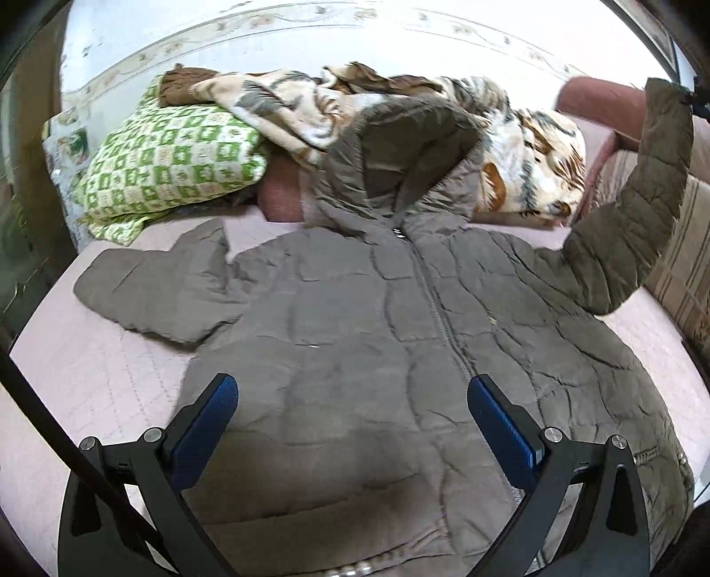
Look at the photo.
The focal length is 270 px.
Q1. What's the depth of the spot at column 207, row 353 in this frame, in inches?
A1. The spot at column 207, row 353 sits about 8.9 inches away.

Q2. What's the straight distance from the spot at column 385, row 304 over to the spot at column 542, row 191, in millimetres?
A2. Roughly 520 millimetres.

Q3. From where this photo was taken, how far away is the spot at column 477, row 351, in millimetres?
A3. Somewhere near 244 millimetres.

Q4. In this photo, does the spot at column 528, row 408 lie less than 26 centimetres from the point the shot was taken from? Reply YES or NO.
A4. YES.

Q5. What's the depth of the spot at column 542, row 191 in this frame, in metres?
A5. The spot at column 542, row 191 sits about 0.495 metres away.

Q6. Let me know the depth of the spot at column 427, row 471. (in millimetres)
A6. About 153 millimetres from the camera.

